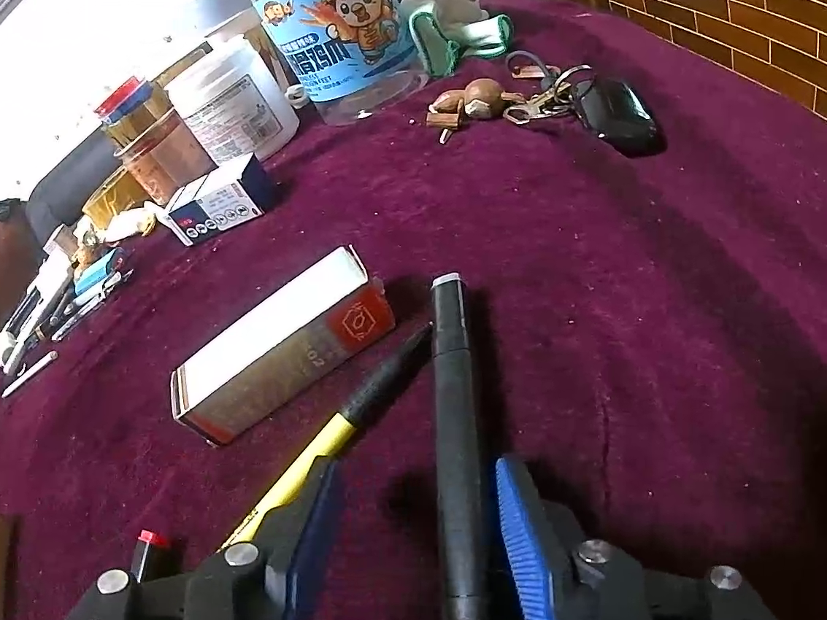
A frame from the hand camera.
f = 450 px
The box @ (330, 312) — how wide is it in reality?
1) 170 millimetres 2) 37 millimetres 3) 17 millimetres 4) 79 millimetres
2)
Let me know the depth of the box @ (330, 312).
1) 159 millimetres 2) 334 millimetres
1)
